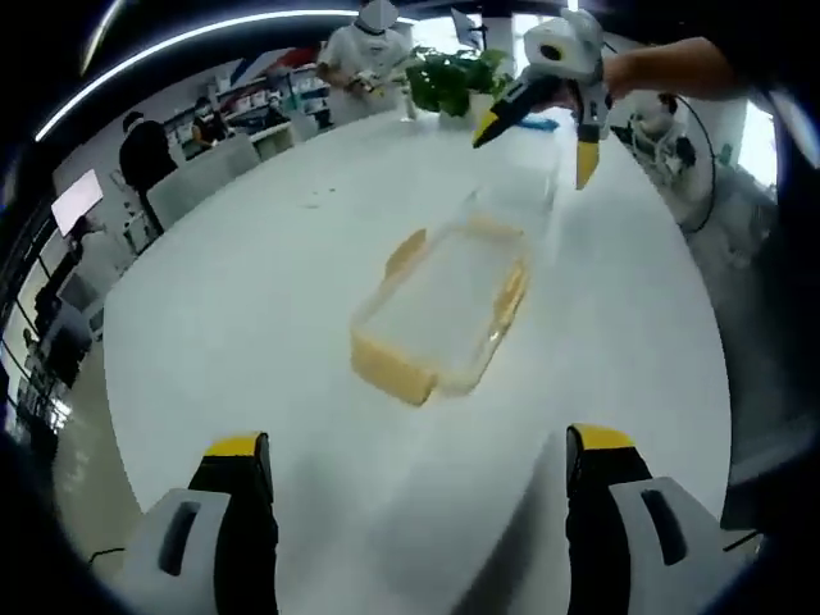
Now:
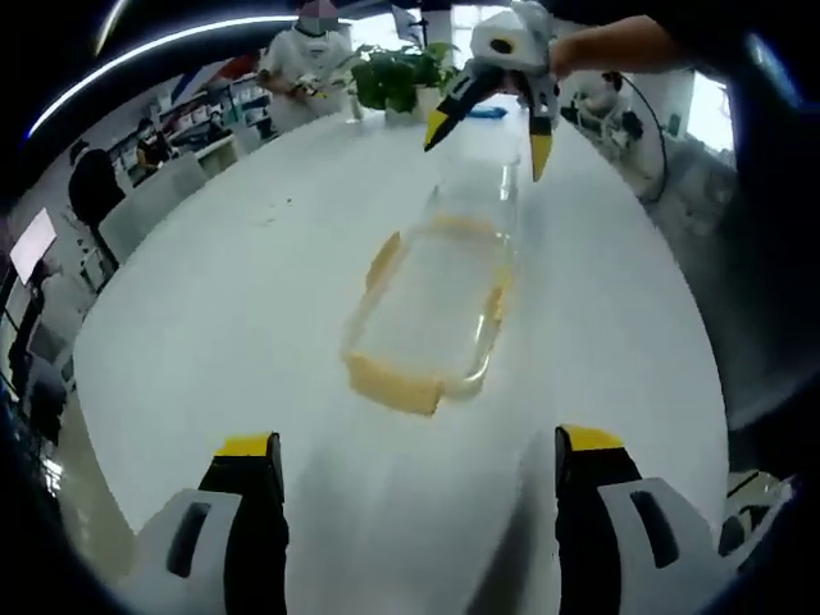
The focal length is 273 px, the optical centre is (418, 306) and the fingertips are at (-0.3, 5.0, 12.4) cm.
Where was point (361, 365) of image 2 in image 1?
[366, 350]
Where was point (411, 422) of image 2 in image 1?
[404, 409]
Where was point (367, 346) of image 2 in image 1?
[374, 332]
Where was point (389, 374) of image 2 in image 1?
[390, 362]
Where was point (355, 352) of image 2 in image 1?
[363, 337]
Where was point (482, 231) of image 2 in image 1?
[512, 234]
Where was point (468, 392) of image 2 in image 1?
[462, 387]
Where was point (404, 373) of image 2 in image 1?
[404, 362]
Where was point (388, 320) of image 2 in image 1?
[400, 310]
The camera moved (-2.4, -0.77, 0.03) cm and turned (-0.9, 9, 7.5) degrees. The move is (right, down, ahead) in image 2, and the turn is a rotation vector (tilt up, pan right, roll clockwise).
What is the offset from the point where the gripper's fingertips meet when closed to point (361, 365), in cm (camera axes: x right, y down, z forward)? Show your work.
In image 1: (366, 350)
Lens distortion: small
With the camera's turn undone = (366, 350) rotated by (0.9, -9, -7.5) degrees = (326, 357)
Shift in x = 326 − 361 = -35 px
Pixels from centre = 326 − 418 = -92 px
Depth = (focal length × move right − pixels from centre × move ahead) / shift = (273 × (-2.4) − (-92) × 0.03) / (-35) = (-655.2 − (-2.76)) / (-35) = -652.44 / (-35) = 18.6 cm
Right of the camera ≈ -4.0 cm
Down from the camera ≈ 4.2 cm
From the fingertips = (right, down, depth) − fingertips = (-4.0, 4.2, 18.6) − (-0.3, 5.0, 12.4) = (-3.7, -0.8, 6.2) cm
If I closed now, would that point be between the fingertips? no
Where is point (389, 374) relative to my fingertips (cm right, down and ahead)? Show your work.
In image 1: (390, 362)
Lens distortion: small
With the camera's turn undone = (390, 362) rotated by (0.9, -9, -7.5) degrees = (353, 365)
Shift in x = 353 − 389 = -36 px
Pixels from centre = 353 − 418 = -65 px
Depth = (focal length × move right − pixels from centre × move ahead) / shift = (273 × (-2.4) − (-65) × 0.03) / (-36) = (-655.2 − (-1.95)) / (-36) = -653.25 / (-36) = 18.1 cm
Right of the camera ≈ -2.0 cm
Down from the camera ≈ 4.7 cm
From the fingertips = (right, down, depth) − fingertips = (-2.0, 4.7, 18.1) − (-0.3, 5.0, 12.4) = (-1.7, -0.3, 5.7) cm
If I closed now, would that point be between the fingertips? no
